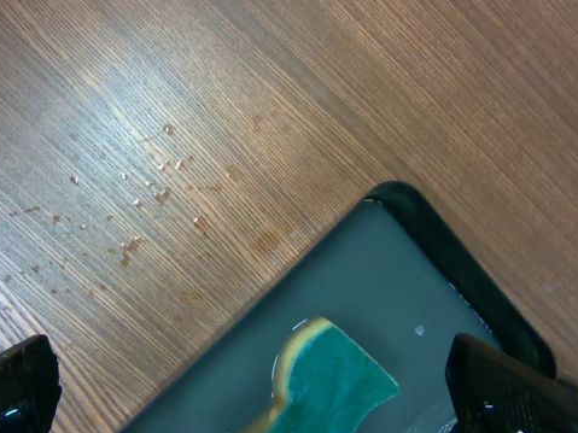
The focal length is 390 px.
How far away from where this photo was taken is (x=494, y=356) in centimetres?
8.3

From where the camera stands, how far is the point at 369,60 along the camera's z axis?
1.004 ft

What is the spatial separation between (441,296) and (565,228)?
126mm

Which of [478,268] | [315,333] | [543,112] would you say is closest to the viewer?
[315,333]

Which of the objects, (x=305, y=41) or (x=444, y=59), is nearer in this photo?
(x=305, y=41)

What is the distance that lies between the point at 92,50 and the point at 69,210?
112mm

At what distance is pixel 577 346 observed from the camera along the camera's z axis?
1.094ft

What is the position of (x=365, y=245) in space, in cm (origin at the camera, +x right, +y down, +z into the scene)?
(5.5, 2.1, 29.3)

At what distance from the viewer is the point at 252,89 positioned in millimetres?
282

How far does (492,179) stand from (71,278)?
0.322 meters

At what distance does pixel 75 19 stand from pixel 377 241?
26.4cm

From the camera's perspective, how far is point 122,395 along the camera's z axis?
0.247m

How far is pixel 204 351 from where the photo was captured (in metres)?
0.262

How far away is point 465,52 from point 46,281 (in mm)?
356

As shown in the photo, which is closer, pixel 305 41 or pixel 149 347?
pixel 149 347

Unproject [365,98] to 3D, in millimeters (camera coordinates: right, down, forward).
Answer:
(57, -89, 303)

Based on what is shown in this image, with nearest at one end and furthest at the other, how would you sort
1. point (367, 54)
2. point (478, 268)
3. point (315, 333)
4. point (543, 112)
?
1. point (315, 333)
2. point (478, 268)
3. point (367, 54)
4. point (543, 112)

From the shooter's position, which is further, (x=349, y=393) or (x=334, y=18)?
(x=334, y=18)

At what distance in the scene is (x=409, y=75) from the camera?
31.3 centimetres

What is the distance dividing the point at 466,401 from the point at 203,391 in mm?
210

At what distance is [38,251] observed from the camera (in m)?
0.240

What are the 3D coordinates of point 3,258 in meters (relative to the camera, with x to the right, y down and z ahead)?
(-0.184, 0.027, 0.234)

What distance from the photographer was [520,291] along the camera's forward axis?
12.77 inches
